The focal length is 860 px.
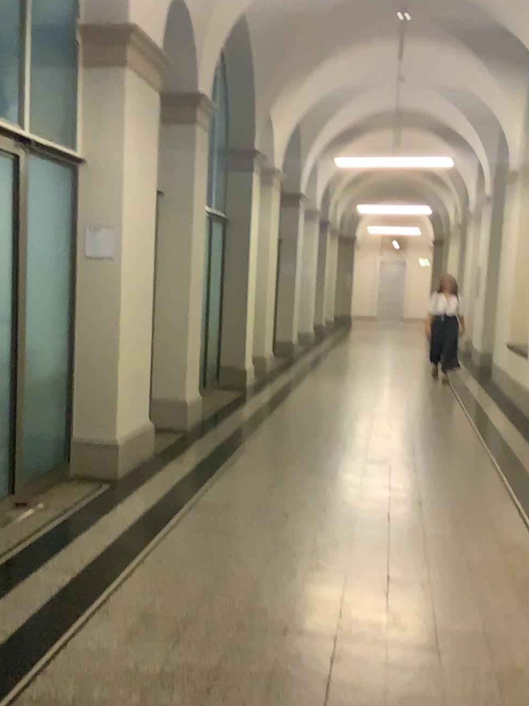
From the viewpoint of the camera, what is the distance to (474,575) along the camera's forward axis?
418 cm

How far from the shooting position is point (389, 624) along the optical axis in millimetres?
3545

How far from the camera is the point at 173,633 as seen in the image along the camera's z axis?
335 cm

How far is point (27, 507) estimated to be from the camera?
4878mm

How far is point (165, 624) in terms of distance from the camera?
11.2ft

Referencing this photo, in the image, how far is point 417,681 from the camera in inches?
121

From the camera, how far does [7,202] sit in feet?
16.1

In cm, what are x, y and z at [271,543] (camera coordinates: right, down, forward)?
(3, 99, 446)

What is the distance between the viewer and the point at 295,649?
3.27 metres

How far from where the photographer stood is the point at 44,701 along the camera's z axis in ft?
9.07
